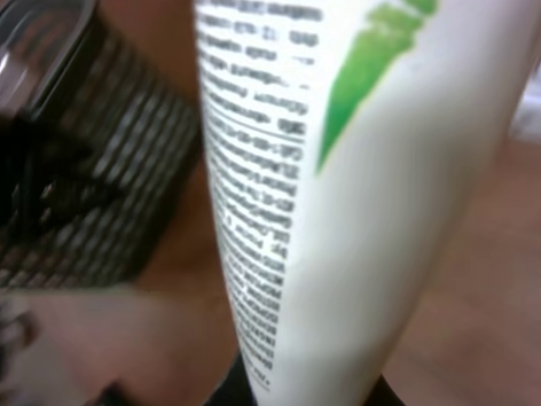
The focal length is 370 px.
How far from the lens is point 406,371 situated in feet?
1.305

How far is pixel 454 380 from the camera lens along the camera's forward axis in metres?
0.371

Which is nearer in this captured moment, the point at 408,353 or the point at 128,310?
the point at 408,353

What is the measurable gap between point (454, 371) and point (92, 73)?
1.750 feet

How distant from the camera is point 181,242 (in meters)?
0.645

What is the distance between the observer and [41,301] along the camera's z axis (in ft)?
2.653

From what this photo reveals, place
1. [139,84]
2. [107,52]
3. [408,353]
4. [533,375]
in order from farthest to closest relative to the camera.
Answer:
[139,84], [107,52], [408,353], [533,375]

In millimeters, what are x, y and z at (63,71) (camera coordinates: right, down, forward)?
(-228, -146, 429)

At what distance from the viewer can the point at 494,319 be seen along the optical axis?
0.368 meters

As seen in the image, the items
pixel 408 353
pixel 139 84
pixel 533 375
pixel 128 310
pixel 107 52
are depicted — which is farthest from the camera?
pixel 128 310

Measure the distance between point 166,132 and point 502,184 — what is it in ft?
1.560

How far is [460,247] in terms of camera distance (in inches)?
16.06

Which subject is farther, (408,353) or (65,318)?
(65,318)

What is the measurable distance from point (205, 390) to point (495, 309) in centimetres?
39.3

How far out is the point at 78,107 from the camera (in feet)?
1.547

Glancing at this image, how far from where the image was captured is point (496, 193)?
40.5cm

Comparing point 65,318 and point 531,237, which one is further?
point 65,318

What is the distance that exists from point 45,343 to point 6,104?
23.64 inches

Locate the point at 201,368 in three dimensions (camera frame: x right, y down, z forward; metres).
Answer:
(-0.098, 0.238, 0.543)

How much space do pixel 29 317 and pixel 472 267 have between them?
0.856m

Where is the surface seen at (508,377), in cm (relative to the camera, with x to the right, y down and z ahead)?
(23.5, 17.3, 34.7)

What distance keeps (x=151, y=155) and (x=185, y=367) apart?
1.058 feet

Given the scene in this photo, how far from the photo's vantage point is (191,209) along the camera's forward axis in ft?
2.156
